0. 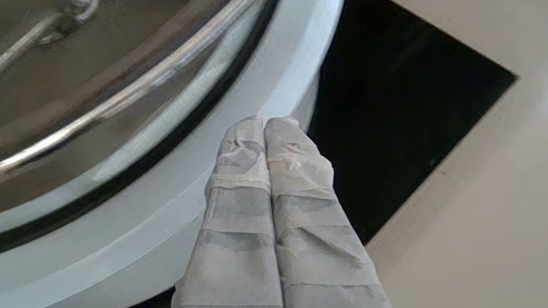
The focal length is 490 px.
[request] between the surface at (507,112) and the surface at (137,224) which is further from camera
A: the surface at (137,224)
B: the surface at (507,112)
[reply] B: the surface at (507,112)
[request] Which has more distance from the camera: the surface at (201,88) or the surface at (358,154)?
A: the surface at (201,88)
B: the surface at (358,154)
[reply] B: the surface at (358,154)
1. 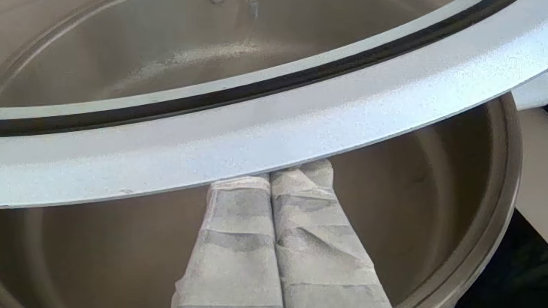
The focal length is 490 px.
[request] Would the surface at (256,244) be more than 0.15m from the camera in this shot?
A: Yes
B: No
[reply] B: No
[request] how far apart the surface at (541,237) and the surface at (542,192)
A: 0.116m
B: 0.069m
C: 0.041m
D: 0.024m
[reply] C: 0.041m
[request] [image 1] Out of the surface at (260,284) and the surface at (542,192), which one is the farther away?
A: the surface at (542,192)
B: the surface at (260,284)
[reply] A: the surface at (542,192)
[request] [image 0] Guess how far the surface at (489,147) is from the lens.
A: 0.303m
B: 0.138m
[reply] A: 0.303m
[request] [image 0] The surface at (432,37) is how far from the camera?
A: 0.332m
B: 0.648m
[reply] A: 0.332m
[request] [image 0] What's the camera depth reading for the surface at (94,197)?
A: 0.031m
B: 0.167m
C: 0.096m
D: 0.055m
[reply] B: 0.167m
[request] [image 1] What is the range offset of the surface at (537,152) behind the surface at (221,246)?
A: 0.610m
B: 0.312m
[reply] B: 0.312m
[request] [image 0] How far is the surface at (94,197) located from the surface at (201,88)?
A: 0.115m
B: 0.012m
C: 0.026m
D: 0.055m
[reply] D: 0.055m
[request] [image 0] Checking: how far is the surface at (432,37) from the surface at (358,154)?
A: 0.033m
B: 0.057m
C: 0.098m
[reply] C: 0.098m
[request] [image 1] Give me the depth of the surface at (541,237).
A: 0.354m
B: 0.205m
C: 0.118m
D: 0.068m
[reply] A: 0.354m
